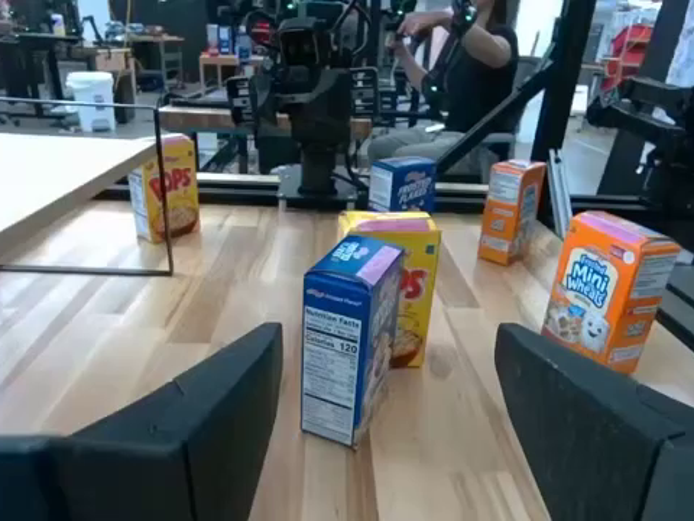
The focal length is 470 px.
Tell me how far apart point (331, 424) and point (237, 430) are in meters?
0.24

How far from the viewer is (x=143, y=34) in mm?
4561

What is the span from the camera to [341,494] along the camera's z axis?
0.28 metres

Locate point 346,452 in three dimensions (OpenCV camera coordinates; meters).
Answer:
(0.000, 0.127, 0.308)

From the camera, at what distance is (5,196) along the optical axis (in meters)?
0.29

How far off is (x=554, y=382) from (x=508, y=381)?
0.063 ft

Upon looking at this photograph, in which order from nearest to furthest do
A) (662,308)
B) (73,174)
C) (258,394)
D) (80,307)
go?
1. (258,394)
2. (73,174)
3. (80,307)
4. (662,308)

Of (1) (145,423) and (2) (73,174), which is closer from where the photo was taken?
(1) (145,423)

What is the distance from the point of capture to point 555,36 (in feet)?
2.21

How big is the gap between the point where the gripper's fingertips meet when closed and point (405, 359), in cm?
28.8

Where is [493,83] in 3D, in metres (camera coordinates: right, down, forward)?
(0.637, -0.769, 2.023)

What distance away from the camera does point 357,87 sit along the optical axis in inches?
22.26

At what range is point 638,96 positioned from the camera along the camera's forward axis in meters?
0.84

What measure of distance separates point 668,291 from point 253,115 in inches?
20.20

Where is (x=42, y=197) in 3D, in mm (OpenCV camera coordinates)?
(-192, -40, 296)

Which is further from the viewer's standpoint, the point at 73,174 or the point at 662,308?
the point at 662,308

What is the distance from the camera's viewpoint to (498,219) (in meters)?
0.58

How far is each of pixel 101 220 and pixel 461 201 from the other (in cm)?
55.3

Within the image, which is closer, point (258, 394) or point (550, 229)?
point (258, 394)

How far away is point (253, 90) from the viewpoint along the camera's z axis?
535 millimetres

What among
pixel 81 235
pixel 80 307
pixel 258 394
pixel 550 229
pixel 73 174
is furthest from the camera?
pixel 550 229

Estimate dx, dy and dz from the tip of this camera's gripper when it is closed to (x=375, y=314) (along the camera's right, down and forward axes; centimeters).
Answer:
(0.5, 1.2, 16.9)

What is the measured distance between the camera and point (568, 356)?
0.280 feet

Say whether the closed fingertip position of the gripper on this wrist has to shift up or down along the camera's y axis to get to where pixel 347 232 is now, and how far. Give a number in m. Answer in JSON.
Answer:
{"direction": "up", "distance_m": 0.040}

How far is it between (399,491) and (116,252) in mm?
449

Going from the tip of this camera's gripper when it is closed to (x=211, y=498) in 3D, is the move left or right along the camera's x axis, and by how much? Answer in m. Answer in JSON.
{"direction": "left", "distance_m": 0.031}

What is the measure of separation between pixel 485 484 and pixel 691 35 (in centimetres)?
368.6
